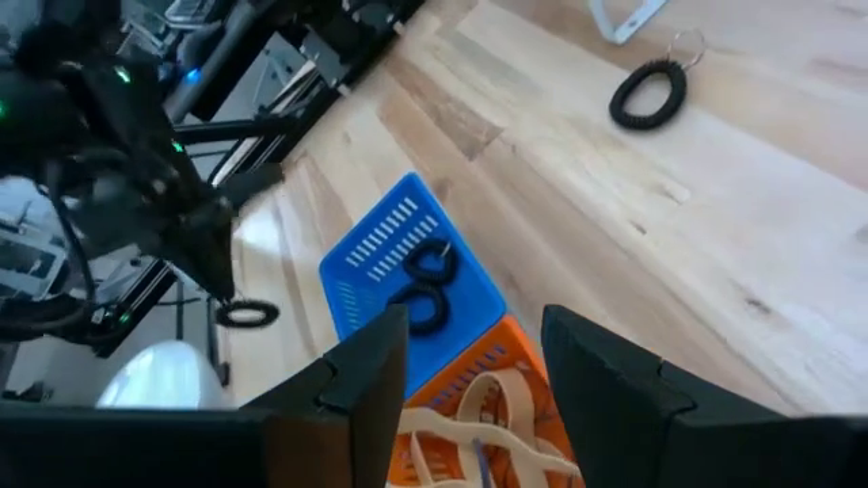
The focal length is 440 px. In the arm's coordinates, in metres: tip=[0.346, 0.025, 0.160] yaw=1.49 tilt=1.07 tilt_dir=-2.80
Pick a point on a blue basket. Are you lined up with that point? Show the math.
Blue basket: at (362, 275)
Where the gripper would land if it went straight down: (657, 428)
Gap right in the image ≈ -0.197 m
Gap up in the image ≈ 0.140 m
Image right, in the arm's axes = (cos(yaw), sin(yaw)) = (cos(1.49), sin(1.49)) = (0.081, 0.997)
Image up, in the arm's axes = (-sin(yaw), cos(yaw)) = (-0.997, 0.081)
Move = gap right * image right + gap up * image up = -0.197 * (0.081, 0.997) + 0.140 * (-0.997, 0.081) = (-0.156, -0.185) m
Target = tip + move = (0.346, 0.025) + (-0.156, -0.185) = (0.190, -0.160) m
Distance to move = sqrt((-0.156)^2 + (-0.185)^2) = 0.242 m
Lined up (within 0.02 m)? 0.242 >= 0.02, so no
